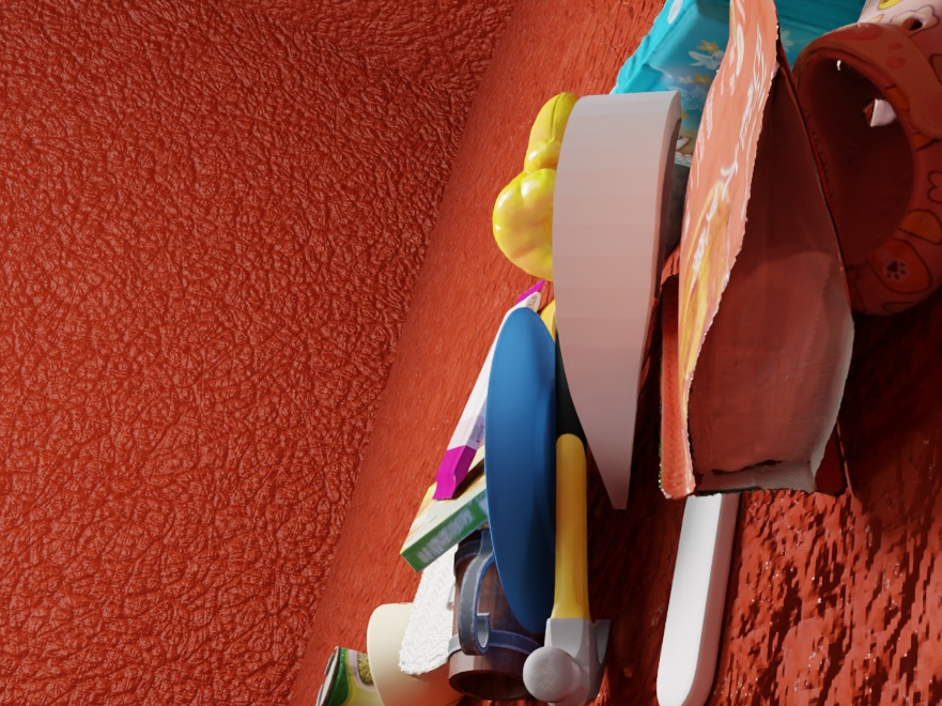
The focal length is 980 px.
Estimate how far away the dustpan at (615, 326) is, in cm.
61.6
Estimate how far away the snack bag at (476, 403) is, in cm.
81.6
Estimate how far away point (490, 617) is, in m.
0.704
